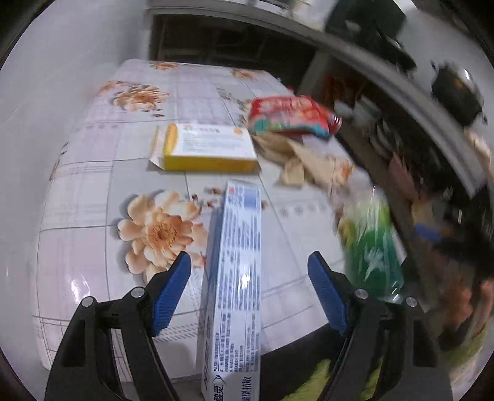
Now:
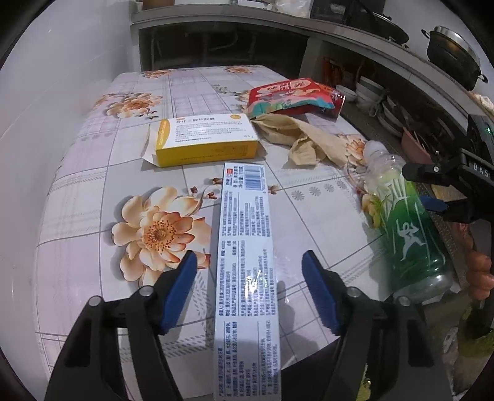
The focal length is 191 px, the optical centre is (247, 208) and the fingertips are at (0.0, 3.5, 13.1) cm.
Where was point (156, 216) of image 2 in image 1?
[159, 217]
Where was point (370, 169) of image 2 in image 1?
[351, 196]
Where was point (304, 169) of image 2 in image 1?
[292, 188]
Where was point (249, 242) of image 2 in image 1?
[243, 253]
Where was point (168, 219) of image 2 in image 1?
[170, 221]
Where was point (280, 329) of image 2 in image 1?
[261, 322]
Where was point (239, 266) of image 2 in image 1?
[234, 271]
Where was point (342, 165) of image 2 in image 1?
[326, 187]
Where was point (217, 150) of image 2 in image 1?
[219, 163]
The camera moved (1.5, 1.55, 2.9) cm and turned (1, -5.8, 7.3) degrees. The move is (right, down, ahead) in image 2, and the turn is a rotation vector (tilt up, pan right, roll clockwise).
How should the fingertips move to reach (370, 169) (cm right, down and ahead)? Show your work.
Match in image 1: (351, 196)
Lens distortion: too large to triangulate
Depth ≈ 20.8 cm
Right of the camera ≈ 16.1 cm
Down from the camera ≈ -5.0 cm
Offset = (right, down, depth) - fingertips = (16.1, -5.0, 20.8) - (0.0, 3.5, 13.1) = (16.1, -8.5, 7.7) cm
If I closed now, would that point be between the fingertips? no
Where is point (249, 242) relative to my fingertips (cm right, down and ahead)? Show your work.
Match in image 1: (243, 253)
Lens distortion: small
With the camera's turn undone = (243, 253) rotated by (-1, 5.8, -7.3) degrees = (268, 256)
Shift in x = 268 - 249 = 19 px
Pixels from centre = 268 - 247 = 21 px
Depth = (focal length · move right - pixels from centre · move ahead) / shift = (191 · 1.5 - 21 · 2.9) / 19 = (286.5 - 60.9) / 19 = 225.6 / 19 = 11.9 cm
Right of the camera = (x - centre x) · depth / focal length = (249 - 247) · 11.9 / 191 = 0.1 cm
Down from the camera = (y - centre y) · depth / focal length = (242 - 208) · 11.9 / 191 = 2.1 cm
Offset = (right, down, depth) - fingertips = (0.1, 2.1, 11.9) - (0.0, 3.5, 13.1) = (0.1, -1.4, -1.2) cm
If I closed now, would that point be between the fingertips? maybe
